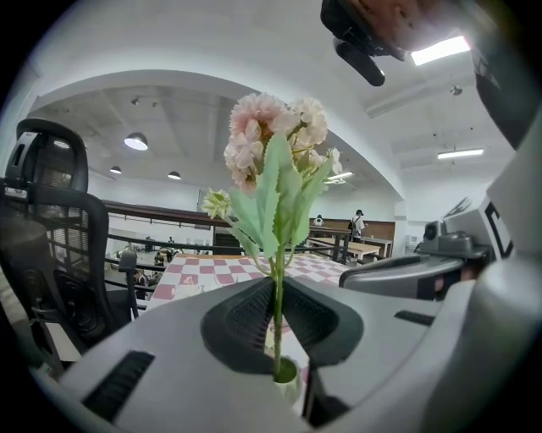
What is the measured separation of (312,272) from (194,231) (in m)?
5.924

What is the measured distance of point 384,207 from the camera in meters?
3.689

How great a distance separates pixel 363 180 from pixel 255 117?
5.771 metres

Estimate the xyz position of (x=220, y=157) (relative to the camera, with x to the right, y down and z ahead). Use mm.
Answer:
(-2181, -2427, 4886)

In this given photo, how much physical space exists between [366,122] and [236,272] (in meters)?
3.205

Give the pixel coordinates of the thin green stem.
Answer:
(278,326)

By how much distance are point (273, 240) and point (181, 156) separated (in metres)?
6.401

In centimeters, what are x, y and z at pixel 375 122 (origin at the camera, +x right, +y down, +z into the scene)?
(233.5, -212.6, 204.6)

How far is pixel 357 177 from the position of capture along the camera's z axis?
450.3 cm

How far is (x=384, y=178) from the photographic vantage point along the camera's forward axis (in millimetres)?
2126

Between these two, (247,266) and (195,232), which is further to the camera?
(195,232)

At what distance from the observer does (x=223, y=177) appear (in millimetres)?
5615

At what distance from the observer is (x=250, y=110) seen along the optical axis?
102 mm

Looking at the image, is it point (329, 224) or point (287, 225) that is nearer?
point (287, 225)

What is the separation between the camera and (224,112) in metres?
2.607

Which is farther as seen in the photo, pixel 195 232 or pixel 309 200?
pixel 195 232

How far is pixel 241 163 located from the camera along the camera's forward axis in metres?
0.112

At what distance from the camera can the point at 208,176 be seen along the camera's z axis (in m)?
5.326
